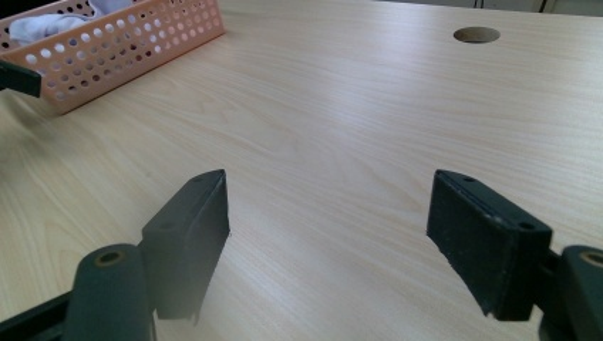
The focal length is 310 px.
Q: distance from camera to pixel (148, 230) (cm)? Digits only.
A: 6.5
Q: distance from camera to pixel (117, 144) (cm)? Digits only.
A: 31.3
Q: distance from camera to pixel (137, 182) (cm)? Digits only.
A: 26.4
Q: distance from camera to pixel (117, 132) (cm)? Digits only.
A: 32.8
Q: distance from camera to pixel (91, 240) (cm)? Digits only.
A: 22.4
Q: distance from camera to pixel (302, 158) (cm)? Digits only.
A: 25.3
